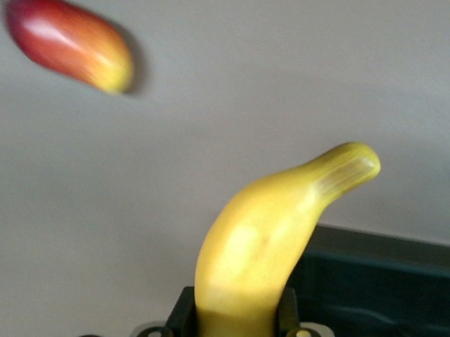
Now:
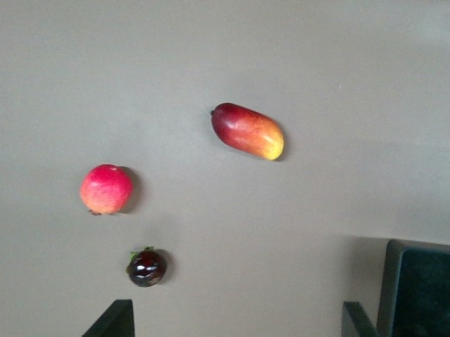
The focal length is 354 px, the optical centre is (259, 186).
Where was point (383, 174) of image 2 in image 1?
[289, 127]
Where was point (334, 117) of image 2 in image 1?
[218, 29]
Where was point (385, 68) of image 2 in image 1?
out of view
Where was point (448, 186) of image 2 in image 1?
[383, 151]
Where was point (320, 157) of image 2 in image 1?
[193, 93]
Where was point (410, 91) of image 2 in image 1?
out of view
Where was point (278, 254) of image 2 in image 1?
[130, 236]
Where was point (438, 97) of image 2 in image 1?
[383, 8]
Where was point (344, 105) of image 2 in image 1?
[234, 9]
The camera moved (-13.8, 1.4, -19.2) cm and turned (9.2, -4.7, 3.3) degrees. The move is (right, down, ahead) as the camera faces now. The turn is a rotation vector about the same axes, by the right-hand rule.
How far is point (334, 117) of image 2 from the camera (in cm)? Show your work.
Same point in image 1: (218, 29)
Lens distortion: small
Corrected for the turn = (218, 29) rotated by (-9.2, 4.7, -3.3) degrees = (242, 95)
Shift in x = 242 - 334 = -92 px
Pixels from centre = 242 - 259 = -17 px
Depth = (focal length * move right - pixels from centre * move ahead) / shift = (354 * (-13.8) - (-17) * (-19.2)) / (-92) = (-4885.2 - 326.4) / (-92) = -5211.6 / (-92) = 56.6 cm
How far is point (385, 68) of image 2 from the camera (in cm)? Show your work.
Same point in image 1: out of view, so can't triangulate
Depth ~ 54.7 cm
